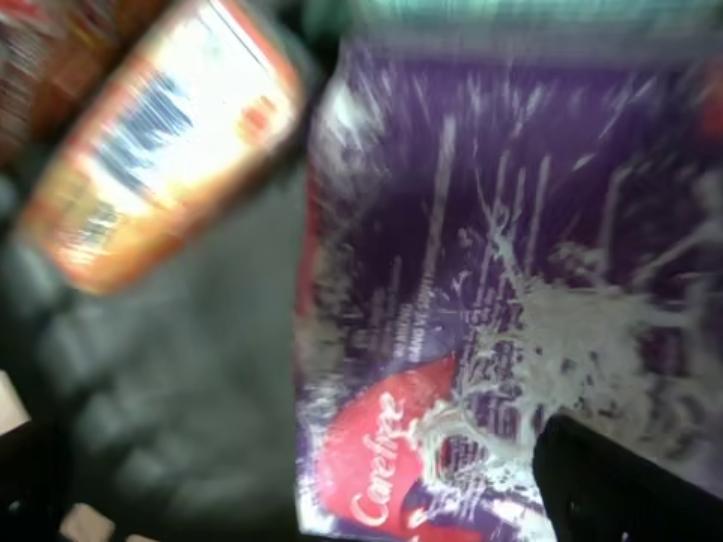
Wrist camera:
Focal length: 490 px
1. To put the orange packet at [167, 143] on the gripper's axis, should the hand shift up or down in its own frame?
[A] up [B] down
[A] up
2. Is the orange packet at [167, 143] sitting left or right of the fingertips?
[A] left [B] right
[A] left
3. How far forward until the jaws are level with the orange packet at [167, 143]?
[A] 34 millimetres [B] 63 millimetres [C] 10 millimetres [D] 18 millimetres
[A] 34 millimetres
